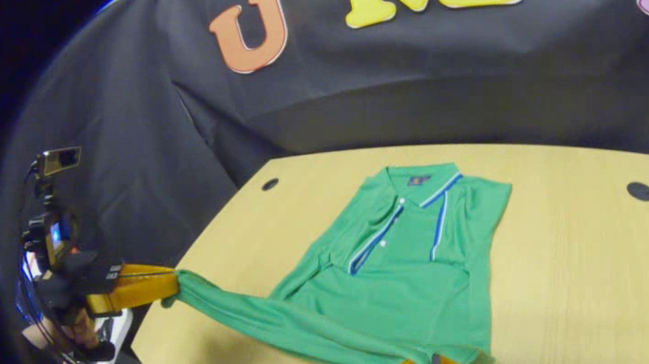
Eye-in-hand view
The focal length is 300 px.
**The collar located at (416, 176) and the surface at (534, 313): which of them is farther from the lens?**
The collar located at (416, 176)

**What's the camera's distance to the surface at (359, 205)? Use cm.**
54.6 centimetres

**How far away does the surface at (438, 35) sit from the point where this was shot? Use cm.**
47.6 centimetres

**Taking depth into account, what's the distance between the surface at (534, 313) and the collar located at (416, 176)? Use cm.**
37.6 centimetres

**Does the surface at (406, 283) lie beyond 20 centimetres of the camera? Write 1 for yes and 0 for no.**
1

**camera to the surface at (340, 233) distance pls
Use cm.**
48.1 centimetres

